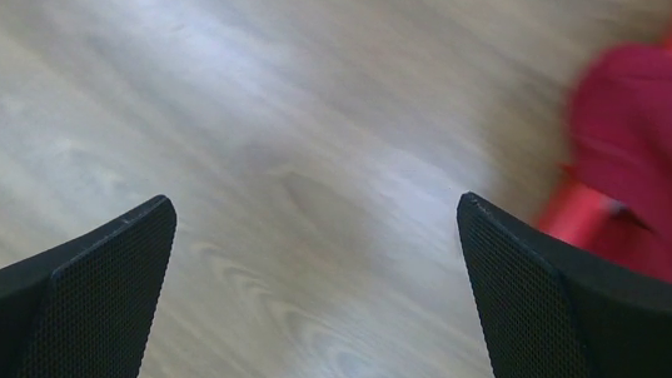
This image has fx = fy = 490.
Operator: How far is the cloth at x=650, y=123 from my fingertips? Reply in plain English.
Robot: approx 0.166 metres
